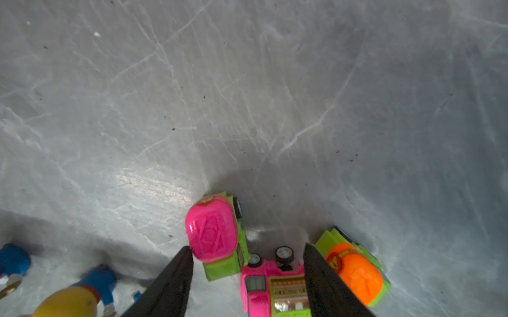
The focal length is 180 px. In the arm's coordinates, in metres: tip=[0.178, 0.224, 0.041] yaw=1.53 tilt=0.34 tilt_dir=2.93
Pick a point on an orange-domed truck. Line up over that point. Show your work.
Orange-domed truck: pixel (357, 274)
Going straight down, the gripper lands at: (247, 231)
Error right in the picture ≈ 0.060 m
Error up in the picture ≈ -0.012 m
Picture right, in the arm's axes = (cos(yaw), sin(yaw)) = (cos(1.53), sin(1.53)) = (0.041, 0.999)
Picture up, in the arm's axes = (-sin(yaw), cos(yaw)) = (-0.999, 0.041)
Move = error right * picture right + error up * picture up = 0.060 * (0.041, 0.999) + (-0.012) * (-0.999, 0.041) = (0.014, 0.059) m
Target = tip + move = (0.178, 0.224) + (0.014, 0.059) = (0.192, 0.283) m
Distance to move = sqrt(0.014^2 + 0.059^2) = 0.061 m
Lined up before the move (within 0.02 m)? 0.061 >= 0.02, so no
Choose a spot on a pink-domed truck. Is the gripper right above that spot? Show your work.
Pink-domed truck: pixel (214, 235)
Going straight down, the gripper lands at: (247, 231)
Error right in the picture ≈ -0.018 m
Error up in the picture ≈ 0.010 m (as if seen from straight overhead; perspective puts the point's pixel below the landing spot)
Picture right, in the arm's axes = (cos(yaw), sin(yaw)) = (cos(1.53), sin(1.53)) = (0.041, 0.999)
Picture up, in the arm's axes = (-sin(yaw), cos(yaw)) = (-0.999, 0.041)
Move = error right * picture right + error up * picture up = -0.018 * (0.041, 0.999) + 0.010 * (-0.999, 0.041) = (-0.011, -0.018) m
Target = tip + move = (0.178, 0.224) + (-0.011, -0.018) = (0.167, 0.206) m
Distance to move = sqrt((-0.011)^2 + (-0.018)^2) = 0.021 m
Lined up (within 0.02 m)? 0.021 >= 0.02, so no
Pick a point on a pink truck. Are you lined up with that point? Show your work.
Pink truck: pixel (272, 291)
Going straight down, the gripper lands at: (247, 231)
Error right in the picture ≈ 0.014 m
Error up in the picture ≈ -0.026 m
Picture right, in the arm's axes = (cos(yaw), sin(yaw)) = (cos(1.53), sin(1.53)) = (0.041, 0.999)
Picture up, in the arm's axes = (-sin(yaw), cos(yaw)) = (-0.999, 0.041)
Move = error right * picture right + error up * picture up = 0.014 * (0.041, 0.999) + (-0.026) * (-0.999, 0.041) = (0.027, 0.013) m
Target = tip + move = (0.178, 0.224) + (0.027, 0.013) = (0.205, 0.237) m
Distance to move = sqrt(0.027^2 + 0.013^2) = 0.030 m
Lined up (within 0.02 m)? 0.030 >= 0.02, so no
